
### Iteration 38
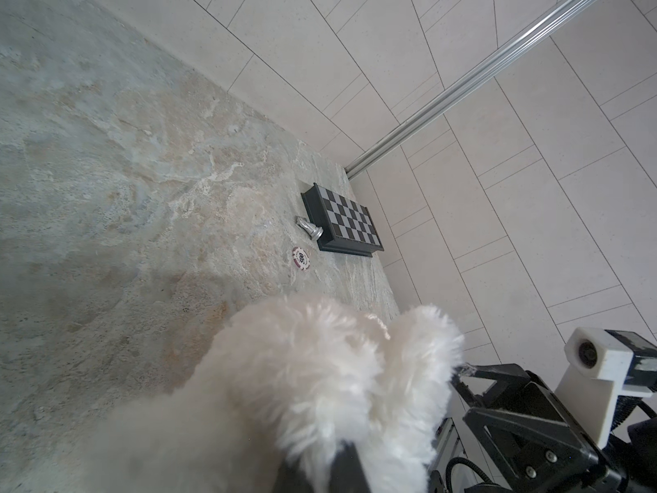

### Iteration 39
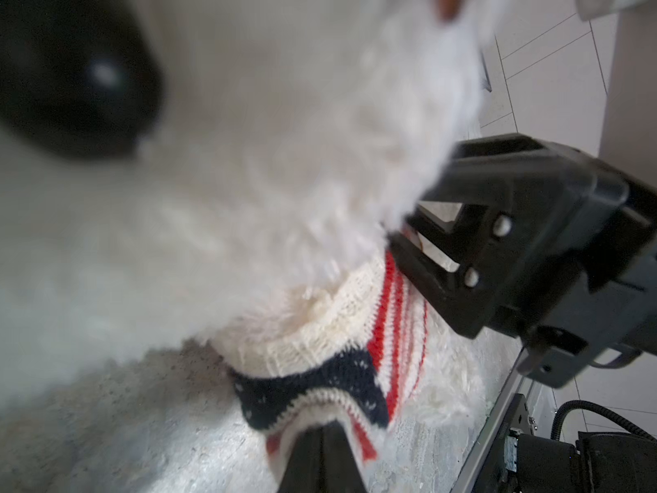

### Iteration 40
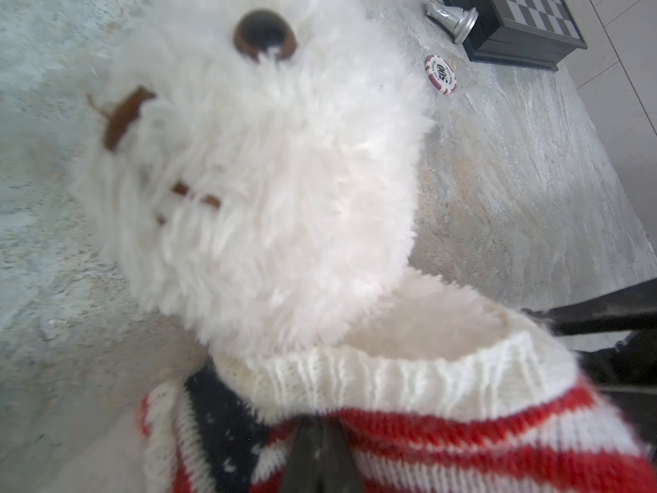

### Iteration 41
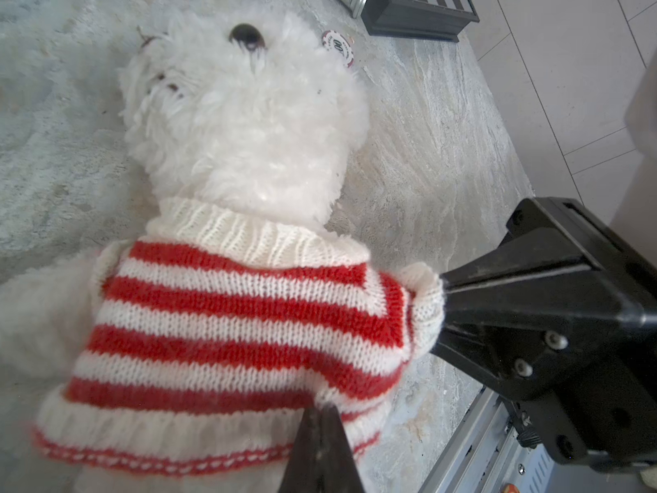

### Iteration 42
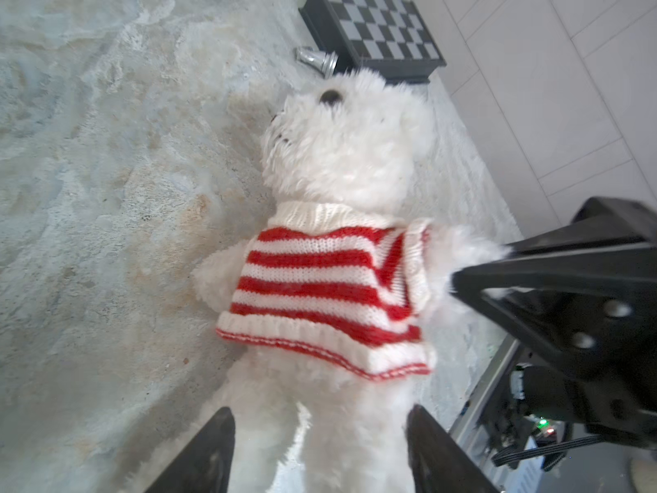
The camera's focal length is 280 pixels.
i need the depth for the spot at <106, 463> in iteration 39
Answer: 97 mm.
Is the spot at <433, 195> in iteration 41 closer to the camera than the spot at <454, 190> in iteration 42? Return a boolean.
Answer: True
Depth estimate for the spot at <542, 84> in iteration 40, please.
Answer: 420 mm.
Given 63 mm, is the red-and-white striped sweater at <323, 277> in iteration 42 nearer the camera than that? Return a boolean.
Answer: False
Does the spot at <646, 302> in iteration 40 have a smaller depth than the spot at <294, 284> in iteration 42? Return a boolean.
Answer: True
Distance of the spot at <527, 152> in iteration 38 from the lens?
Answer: 684 mm.
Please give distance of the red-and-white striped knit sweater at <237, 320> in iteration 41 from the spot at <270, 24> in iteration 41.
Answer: 126 mm.
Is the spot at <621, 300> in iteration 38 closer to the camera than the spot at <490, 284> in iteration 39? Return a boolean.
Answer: False
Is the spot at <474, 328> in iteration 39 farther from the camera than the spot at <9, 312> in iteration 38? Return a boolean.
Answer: False
